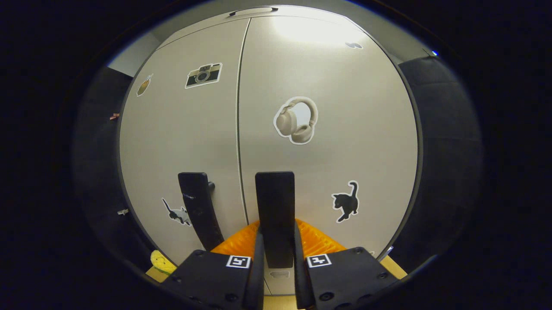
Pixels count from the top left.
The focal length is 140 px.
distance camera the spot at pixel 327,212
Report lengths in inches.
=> 6.0
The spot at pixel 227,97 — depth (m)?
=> 0.136
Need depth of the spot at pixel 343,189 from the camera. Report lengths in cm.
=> 15.1
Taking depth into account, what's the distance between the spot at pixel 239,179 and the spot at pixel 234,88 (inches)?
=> 4.6
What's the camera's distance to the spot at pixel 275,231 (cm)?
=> 10.6
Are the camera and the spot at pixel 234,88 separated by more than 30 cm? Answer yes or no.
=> no
